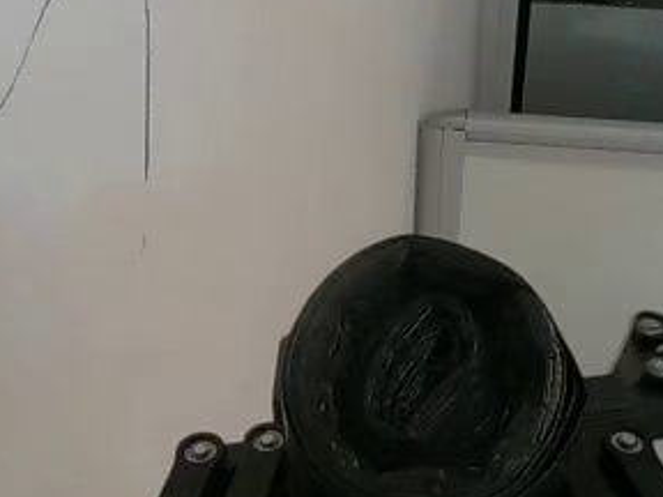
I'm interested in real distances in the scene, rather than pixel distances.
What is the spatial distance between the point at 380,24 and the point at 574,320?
0.447m

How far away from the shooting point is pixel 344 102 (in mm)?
628

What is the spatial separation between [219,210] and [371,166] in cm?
33.0

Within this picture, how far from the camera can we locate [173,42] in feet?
1.171

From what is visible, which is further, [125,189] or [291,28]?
[291,28]

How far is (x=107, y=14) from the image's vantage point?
0.306 meters

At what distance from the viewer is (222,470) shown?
0.508 ft

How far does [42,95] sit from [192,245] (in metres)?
0.136

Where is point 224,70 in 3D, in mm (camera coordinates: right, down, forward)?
(-47, -80, 410)

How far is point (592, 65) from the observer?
1281 mm

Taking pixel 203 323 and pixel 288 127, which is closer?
pixel 203 323

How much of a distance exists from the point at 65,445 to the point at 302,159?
0.274 metres

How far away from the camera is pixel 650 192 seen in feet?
3.093

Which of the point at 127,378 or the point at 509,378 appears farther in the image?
the point at 127,378

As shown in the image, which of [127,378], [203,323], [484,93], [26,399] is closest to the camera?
[26,399]

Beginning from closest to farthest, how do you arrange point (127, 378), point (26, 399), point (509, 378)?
point (509, 378) < point (26, 399) < point (127, 378)

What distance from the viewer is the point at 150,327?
37.2 cm

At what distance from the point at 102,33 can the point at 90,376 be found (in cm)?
12.0

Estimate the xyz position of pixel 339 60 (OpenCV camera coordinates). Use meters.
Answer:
(0.006, -0.123, 0.599)

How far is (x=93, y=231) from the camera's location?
31.8cm

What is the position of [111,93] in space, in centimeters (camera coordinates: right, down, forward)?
(-7.5, -5.3, 31.7)

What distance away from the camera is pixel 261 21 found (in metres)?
0.447

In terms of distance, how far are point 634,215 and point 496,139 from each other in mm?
168
